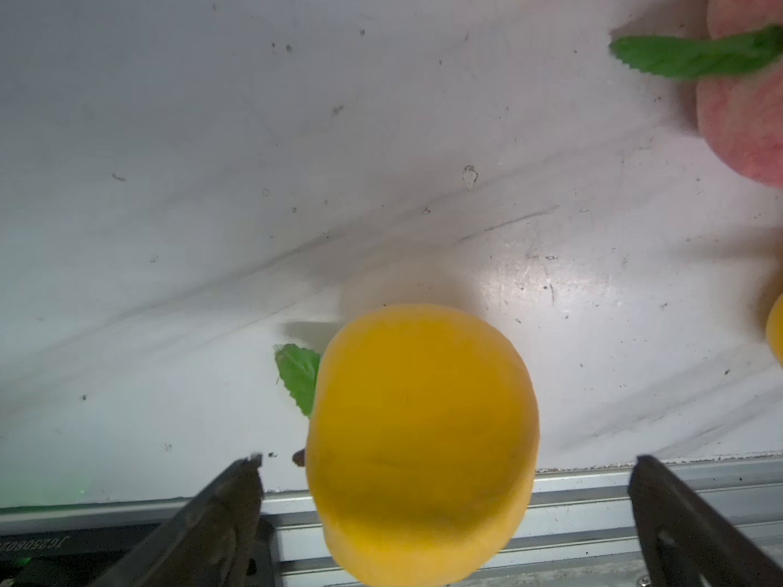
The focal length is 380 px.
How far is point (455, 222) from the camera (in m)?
0.142
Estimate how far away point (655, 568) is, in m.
0.080
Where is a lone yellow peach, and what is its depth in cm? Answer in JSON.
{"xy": [421, 433], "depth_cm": 9.3}
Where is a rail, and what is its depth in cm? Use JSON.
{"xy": [752, 481], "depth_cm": 21.3}
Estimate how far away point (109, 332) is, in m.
0.140
